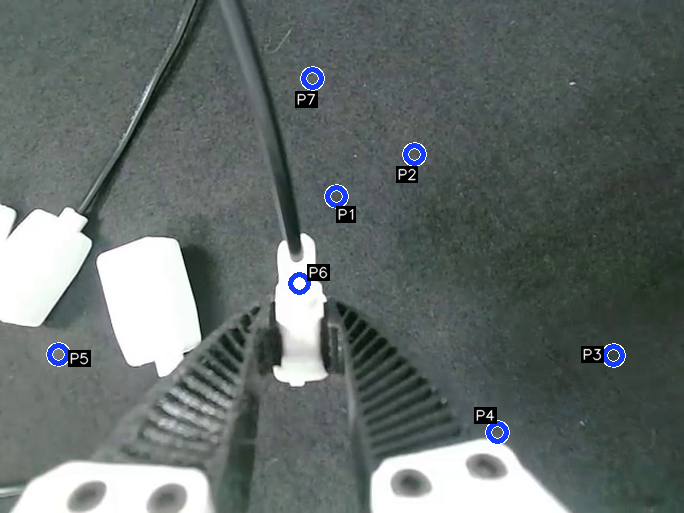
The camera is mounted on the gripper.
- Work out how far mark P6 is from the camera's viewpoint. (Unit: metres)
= 0.123
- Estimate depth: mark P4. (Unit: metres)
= 0.164
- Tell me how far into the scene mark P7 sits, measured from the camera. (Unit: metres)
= 0.211
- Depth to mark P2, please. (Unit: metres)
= 0.190
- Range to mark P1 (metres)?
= 0.198
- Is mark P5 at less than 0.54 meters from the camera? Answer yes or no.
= Yes.
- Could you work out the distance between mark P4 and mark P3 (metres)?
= 0.045
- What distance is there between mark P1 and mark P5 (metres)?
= 0.151
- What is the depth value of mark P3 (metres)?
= 0.157
